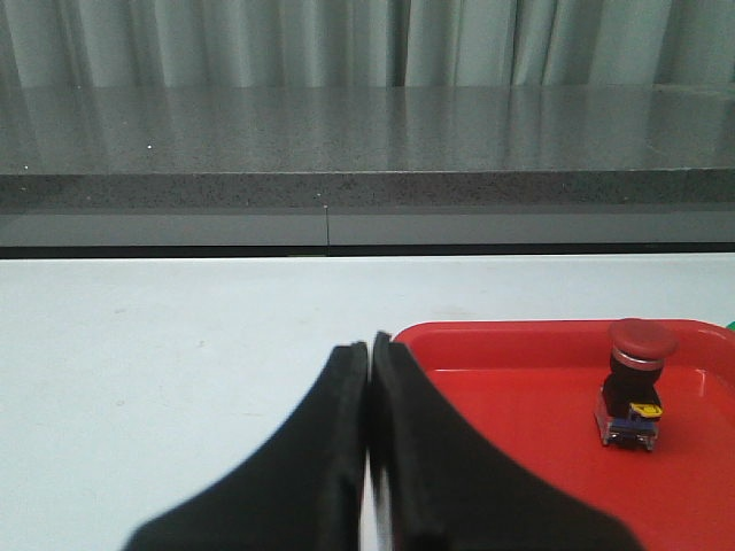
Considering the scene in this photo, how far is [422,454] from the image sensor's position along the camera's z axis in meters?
0.073

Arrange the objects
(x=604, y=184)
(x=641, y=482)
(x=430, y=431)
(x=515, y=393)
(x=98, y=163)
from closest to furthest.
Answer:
1. (x=430, y=431)
2. (x=641, y=482)
3. (x=515, y=393)
4. (x=604, y=184)
5. (x=98, y=163)

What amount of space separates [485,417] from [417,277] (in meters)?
0.219

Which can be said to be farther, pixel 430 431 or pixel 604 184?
pixel 604 184

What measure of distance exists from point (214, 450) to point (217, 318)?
6.60 inches

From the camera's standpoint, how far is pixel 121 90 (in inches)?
44.11

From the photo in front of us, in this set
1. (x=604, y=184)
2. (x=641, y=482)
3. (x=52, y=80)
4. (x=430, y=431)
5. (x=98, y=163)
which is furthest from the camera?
(x=52, y=80)

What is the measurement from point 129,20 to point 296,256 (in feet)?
2.615

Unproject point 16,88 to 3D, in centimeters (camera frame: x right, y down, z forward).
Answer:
(-70.9, -32.5, 114.3)

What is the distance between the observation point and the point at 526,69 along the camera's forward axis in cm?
118.4

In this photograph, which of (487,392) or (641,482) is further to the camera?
(487,392)

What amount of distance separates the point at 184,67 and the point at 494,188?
0.823 meters

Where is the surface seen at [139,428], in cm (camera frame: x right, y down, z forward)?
(-15.4, 12.1, 38.3)

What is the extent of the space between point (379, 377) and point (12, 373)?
44.5 centimetres

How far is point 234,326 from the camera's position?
0.500 metres

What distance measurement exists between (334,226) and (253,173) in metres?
0.106

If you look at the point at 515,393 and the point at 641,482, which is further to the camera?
the point at 515,393

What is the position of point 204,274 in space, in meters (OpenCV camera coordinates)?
(-0.172, 0.026, 0.592)

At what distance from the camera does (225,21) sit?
44.63 inches

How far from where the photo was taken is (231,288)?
0.565 m

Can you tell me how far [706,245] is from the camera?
2.077 ft

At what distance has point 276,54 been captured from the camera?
3.969ft

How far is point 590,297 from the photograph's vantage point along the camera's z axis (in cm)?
54.2
